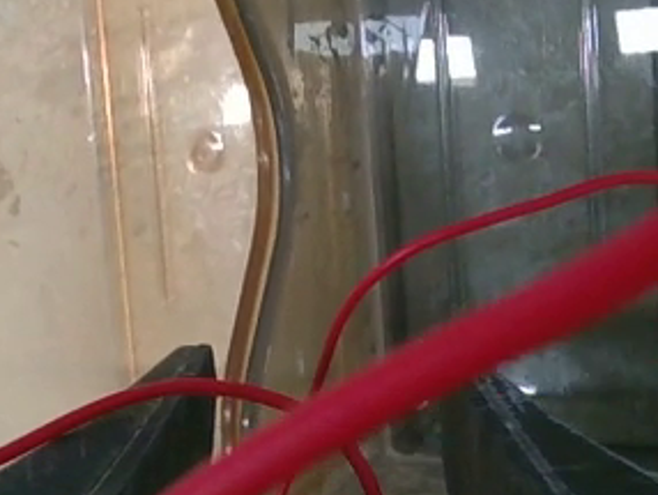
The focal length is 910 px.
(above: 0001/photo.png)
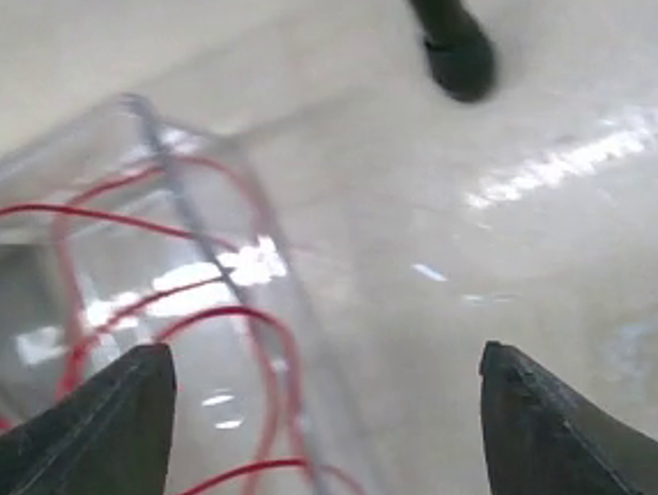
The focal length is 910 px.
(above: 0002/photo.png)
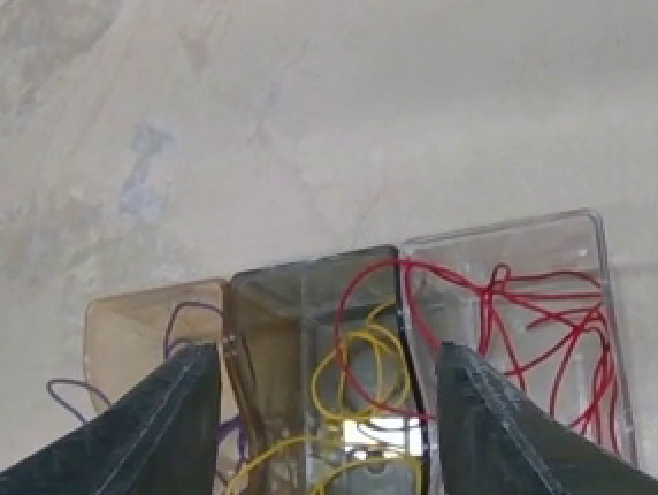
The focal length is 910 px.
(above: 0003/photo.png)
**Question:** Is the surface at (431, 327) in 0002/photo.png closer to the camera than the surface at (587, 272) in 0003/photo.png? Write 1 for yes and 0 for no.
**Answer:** 1

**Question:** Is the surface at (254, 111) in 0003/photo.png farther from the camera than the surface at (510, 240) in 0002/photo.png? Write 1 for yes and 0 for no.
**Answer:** 1

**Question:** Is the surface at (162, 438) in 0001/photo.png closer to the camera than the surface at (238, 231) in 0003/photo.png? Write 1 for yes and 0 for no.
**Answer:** 1

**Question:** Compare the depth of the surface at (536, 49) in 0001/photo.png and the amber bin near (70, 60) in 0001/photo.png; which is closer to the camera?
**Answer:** surface at (536, 49) in 0001/photo.png

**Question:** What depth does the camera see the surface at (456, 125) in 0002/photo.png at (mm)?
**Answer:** 259

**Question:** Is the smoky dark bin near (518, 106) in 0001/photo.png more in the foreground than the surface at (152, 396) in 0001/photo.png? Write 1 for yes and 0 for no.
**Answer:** 0

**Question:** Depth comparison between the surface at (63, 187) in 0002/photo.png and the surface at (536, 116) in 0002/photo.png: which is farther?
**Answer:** surface at (63, 187) in 0002/photo.png

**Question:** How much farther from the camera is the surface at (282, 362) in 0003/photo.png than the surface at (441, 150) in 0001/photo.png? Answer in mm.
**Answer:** 217

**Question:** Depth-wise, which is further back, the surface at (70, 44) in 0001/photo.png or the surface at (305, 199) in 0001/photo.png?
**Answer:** surface at (70, 44) in 0001/photo.png

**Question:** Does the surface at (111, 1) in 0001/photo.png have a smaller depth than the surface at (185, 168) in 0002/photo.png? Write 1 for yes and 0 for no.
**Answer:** 1

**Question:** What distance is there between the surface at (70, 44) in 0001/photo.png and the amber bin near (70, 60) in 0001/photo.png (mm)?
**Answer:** 4

